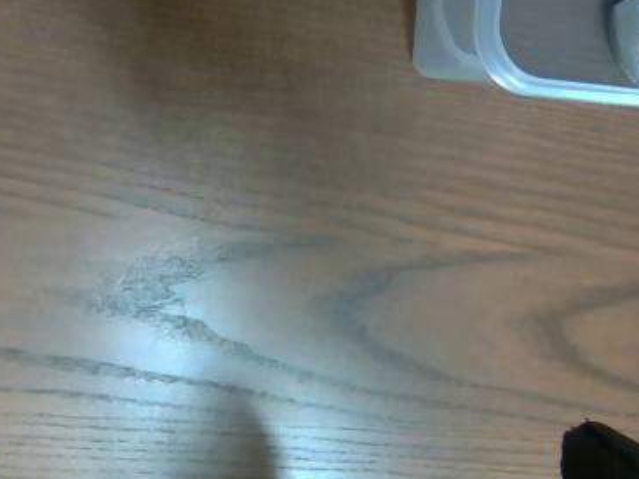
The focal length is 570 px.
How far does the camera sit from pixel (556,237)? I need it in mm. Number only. 290
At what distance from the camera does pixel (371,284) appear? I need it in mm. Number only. 278
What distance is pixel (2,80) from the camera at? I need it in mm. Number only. 231
